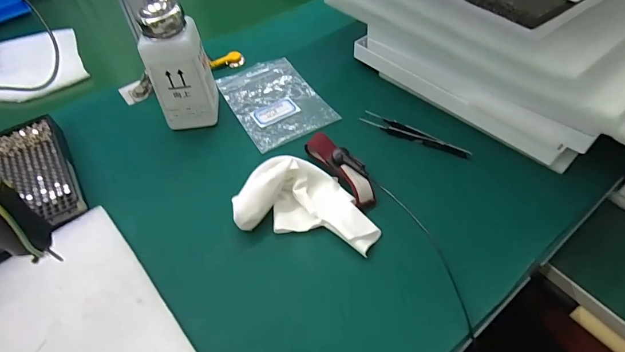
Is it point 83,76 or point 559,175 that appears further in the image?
point 83,76

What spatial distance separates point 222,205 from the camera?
347 millimetres

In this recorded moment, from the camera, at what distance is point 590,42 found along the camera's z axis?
0.29m

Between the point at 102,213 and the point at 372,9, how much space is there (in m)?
0.33

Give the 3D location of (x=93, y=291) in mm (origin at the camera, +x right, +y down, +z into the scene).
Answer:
(-169, 89, 291)

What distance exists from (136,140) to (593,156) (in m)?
0.45

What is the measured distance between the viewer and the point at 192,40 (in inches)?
13.63

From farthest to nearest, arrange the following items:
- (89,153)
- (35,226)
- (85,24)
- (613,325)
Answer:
(85,24) > (89,153) > (613,325) > (35,226)

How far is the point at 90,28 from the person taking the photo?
72.9 cm

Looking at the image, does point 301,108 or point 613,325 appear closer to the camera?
point 613,325

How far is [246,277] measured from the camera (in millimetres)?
301

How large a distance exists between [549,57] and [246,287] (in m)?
0.28

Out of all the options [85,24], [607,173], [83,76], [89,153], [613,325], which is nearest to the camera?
[613,325]

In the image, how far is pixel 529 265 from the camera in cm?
29.9

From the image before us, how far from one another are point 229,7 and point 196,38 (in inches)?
24.80

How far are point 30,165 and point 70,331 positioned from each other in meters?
0.18

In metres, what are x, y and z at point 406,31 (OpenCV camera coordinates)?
(0.096, -0.147, 0.388)

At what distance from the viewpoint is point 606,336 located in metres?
0.32

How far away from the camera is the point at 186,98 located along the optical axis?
0.38 m

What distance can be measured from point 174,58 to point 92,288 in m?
0.20

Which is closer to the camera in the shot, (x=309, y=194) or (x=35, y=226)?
(x=35, y=226)

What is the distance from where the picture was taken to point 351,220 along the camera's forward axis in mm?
319

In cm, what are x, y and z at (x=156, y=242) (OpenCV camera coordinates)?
(-13.1, 5.6, 31.8)
